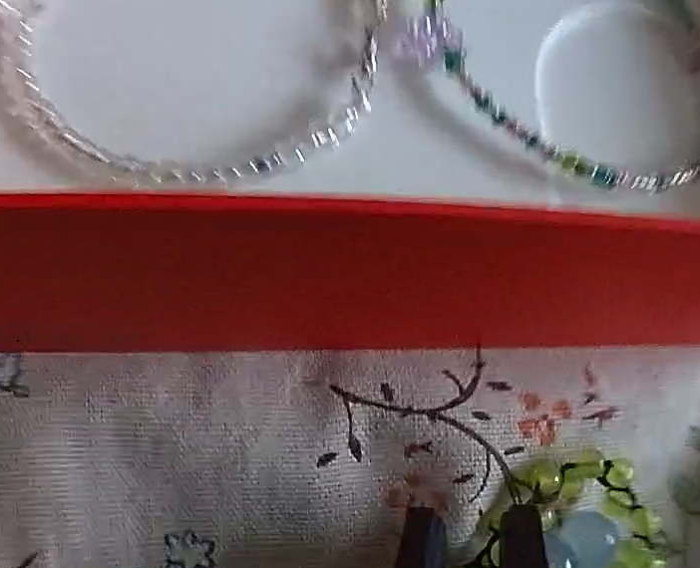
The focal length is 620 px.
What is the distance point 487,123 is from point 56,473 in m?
0.094

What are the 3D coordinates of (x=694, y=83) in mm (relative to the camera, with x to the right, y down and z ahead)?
(66, -41, 128)

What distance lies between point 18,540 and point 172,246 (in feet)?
0.214

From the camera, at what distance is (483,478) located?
0.415 ft

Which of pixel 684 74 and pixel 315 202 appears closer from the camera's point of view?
pixel 315 202

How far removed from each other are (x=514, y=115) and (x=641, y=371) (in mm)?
61

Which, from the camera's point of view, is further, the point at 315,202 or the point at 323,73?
the point at 323,73

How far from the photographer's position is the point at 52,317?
0.106 metres

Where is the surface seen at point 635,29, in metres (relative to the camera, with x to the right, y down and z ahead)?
(0.054, -0.051, 0.130)

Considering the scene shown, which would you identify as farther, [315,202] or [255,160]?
[255,160]

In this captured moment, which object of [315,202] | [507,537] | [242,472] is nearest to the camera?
[315,202]

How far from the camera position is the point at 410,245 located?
0.292 ft

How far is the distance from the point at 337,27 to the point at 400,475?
7.7cm

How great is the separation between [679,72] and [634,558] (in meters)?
0.095

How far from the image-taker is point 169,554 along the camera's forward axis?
0.117 meters

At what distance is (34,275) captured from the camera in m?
0.091

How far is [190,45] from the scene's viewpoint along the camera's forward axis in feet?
0.360

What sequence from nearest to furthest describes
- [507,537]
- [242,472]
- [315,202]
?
[315,202]
[507,537]
[242,472]

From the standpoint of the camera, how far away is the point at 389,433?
0.418 ft

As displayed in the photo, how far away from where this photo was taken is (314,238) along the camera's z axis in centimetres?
8.6

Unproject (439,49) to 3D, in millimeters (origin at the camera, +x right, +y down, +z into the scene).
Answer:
(14, -39, 117)

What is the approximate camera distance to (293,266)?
9.4 cm
